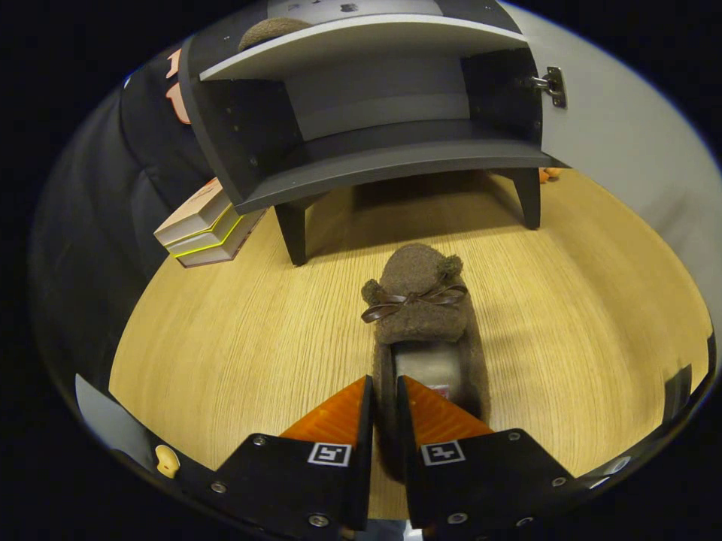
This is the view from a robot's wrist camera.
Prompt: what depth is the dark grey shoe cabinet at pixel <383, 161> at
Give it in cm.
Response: 21.2

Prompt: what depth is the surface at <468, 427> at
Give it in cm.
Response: 7.5

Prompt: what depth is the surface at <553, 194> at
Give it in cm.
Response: 30.5

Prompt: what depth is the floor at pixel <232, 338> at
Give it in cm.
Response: 26.6

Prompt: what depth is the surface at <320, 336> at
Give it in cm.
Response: 23.6

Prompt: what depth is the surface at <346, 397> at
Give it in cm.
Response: 11.5

